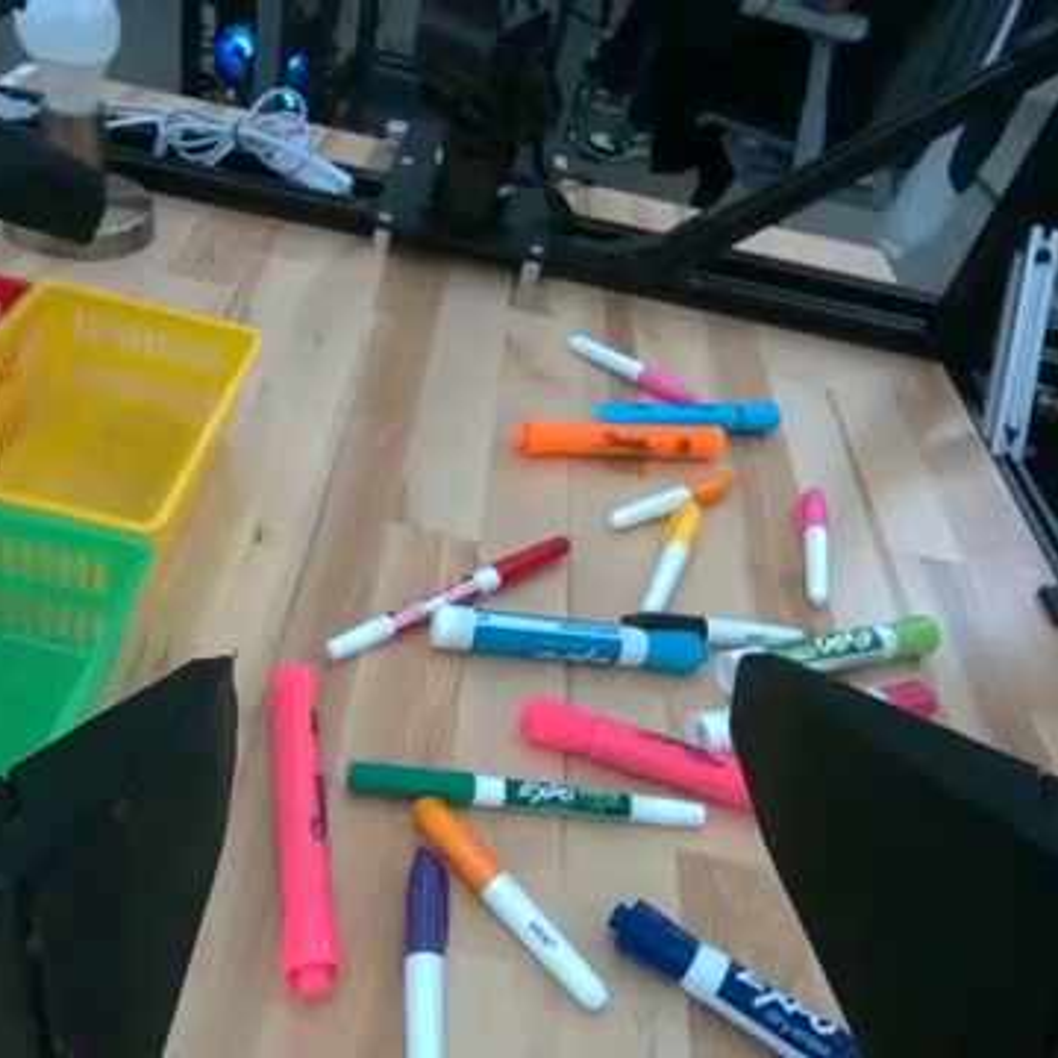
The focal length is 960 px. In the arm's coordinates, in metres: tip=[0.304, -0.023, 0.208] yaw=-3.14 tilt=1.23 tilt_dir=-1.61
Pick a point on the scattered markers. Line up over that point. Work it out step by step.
Scattered markers: pixel (606, 636)
Going straight down, the gripper lands: below the picture
Error right in the picture ≈ 0.097 m
Error up in the picture ≈ 0.217 m
Picture right, in the arm's axes = (cos(yaw), sin(yaw)) = (cos(-3.14), sin(-3.14)) = (-1.000, -0.002)
Picture up, in the arm's axes = (-sin(yaw), cos(yaw)) = (0.002, -1.000)
Move = error right × picture right + error up × picture up = 0.097 × (-1.000, -0.002) + 0.217 × (0.002, -1.000) = (-0.097, -0.217) m
Target = tip + move = (0.304, -0.023) + (-0.097, -0.217) = (0.207, -0.240) m
Length of the move = √((-0.097)² + (-0.217)²) = 0.238 m
Already lined up (within 0.02 m)? 0.238 ≥ 0.02, so no
